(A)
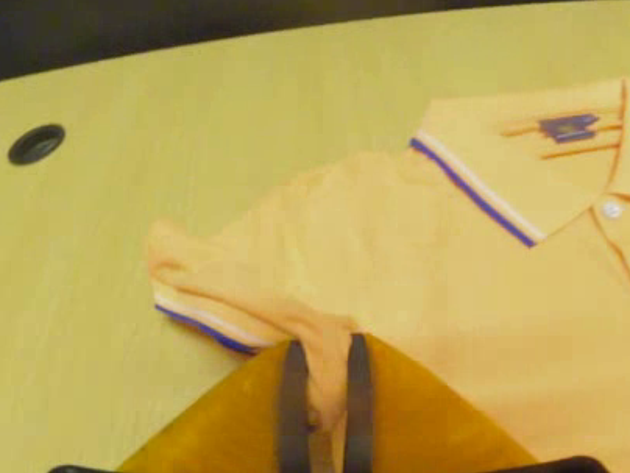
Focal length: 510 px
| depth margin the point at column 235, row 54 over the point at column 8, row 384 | 20 cm |
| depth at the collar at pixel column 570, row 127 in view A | 28 cm |
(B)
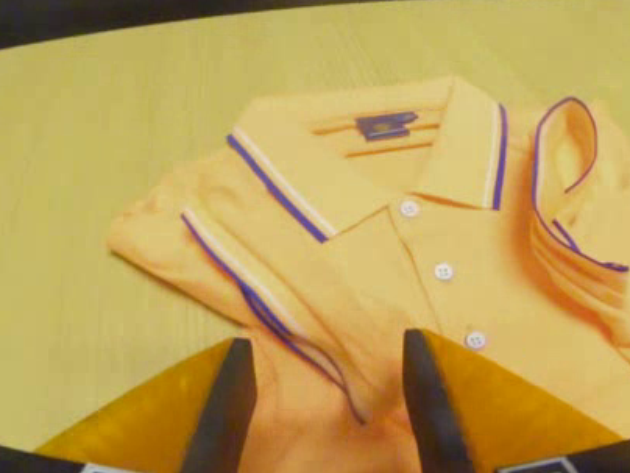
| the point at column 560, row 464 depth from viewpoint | 8 cm |
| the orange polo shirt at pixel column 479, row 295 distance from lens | 23 cm |
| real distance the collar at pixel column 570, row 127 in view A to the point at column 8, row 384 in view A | 37 cm |
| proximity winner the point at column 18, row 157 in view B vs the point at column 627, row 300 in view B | the point at column 627, row 300 in view B |
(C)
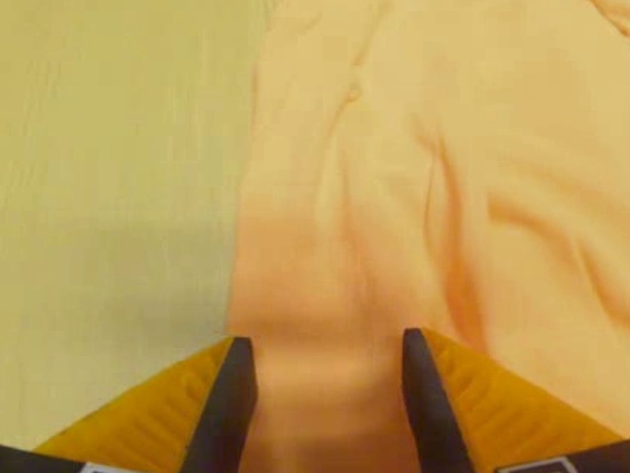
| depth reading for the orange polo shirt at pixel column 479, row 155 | 20 cm |
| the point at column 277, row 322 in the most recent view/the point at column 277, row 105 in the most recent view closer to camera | the point at column 277, row 322 in the most recent view |
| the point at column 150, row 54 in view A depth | 44 cm |
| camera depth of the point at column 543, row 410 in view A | 18 cm |
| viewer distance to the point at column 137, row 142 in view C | 21 cm |
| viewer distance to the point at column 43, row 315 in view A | 24 cm |
